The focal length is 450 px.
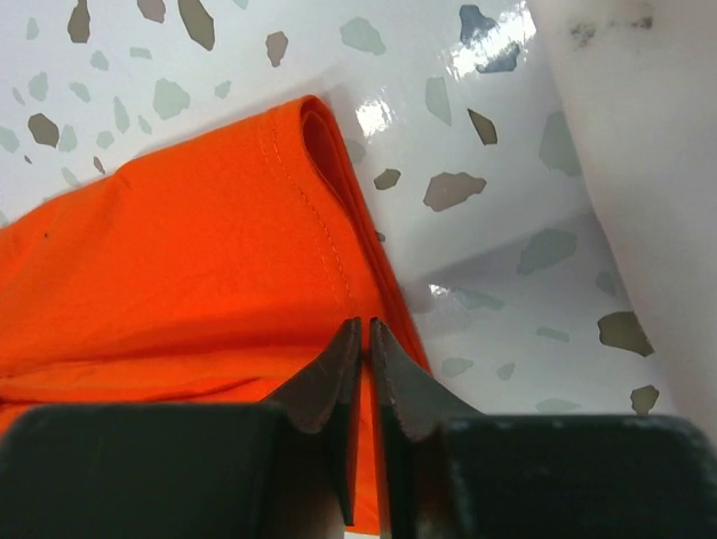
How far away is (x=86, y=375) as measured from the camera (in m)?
0.263

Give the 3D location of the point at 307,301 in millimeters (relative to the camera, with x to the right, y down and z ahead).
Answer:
(-21, 13, 182)

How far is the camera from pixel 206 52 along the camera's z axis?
0.542 ft

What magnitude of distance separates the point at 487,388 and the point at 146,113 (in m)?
0.177

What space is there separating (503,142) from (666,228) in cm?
6.0

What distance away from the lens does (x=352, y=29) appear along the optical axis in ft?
0.460

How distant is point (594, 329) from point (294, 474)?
5.27 inches

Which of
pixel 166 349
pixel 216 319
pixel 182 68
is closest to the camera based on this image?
pixel 182 68

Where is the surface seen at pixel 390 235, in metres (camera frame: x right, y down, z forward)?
(0.012, -0.012, 0.162)

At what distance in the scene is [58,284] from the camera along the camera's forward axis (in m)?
0.242

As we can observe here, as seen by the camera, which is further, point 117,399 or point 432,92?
point 117,399

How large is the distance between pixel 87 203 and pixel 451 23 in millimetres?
175

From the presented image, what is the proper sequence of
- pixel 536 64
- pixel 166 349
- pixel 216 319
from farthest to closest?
pixel 166 349
pixel 216 319
pixel 536 64

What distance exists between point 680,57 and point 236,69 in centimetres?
13.7

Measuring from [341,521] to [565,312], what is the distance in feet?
0.347

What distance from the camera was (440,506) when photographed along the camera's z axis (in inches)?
1.15

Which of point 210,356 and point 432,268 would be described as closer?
point 432,268

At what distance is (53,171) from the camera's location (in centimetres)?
22.8

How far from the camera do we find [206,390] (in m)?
0.221

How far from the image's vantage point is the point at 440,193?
149mm

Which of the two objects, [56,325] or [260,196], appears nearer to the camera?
[260,196]

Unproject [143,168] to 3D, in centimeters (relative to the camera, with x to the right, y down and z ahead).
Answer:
(-8.8, -4.1, 18.5)

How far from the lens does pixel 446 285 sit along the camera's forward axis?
0.161m
